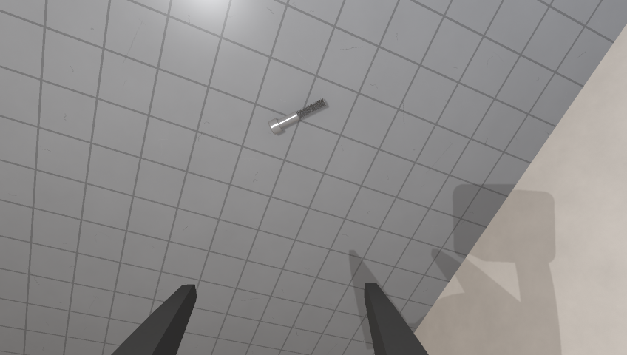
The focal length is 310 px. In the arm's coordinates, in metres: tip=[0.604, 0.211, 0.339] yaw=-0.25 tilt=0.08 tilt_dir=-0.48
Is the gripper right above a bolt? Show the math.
Bolt: pixel (293, 117)
Spot straight below the gripper: (281, 122)
Gap right in the picture ~ 0.013 m
Gap up in the picture ~ 0.005 m
Picture right, in the arm's axes = (cos(yaw), sin(yaw)) = (cos(-0.25), sin(-0.25)) = (0.969, -0.247)
Picture up, in the arm's axes = (-sin(yaw), cos(yaw)) = (0.247, 0.969)
Move = gap right * picture right + gap up * picture up = 0.013 * (0.969, -0.247) + 0.005 * (0.247, 0.969) = (0.014, 0.002) m
Target = tip + move = (0.604, 0.211) + (0.014, 0.002) = (0.618, 0.213) m
Length of the move = sqrt(0.014**2 + 0.002**2) = 0.014 m
Lined up (within 0.02 m)? 0.014 < 0.02, so yes
